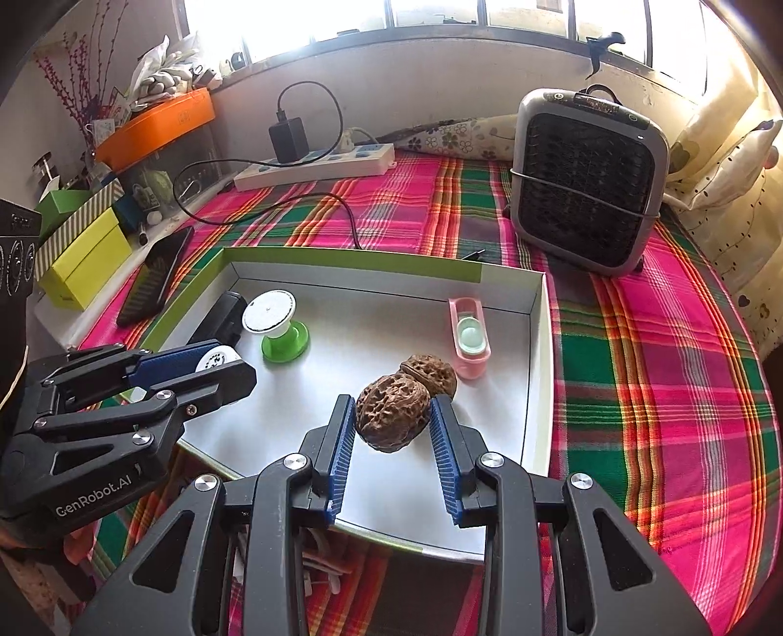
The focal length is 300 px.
Would the NumPy slice img[:, :img.shape[1] // 2] include the grey heater? Answer: No.
Told to pick the object farther left in the photo, which should the robot choose: the grey heater or the brown walnut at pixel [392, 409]? Answer: The brown walnut.
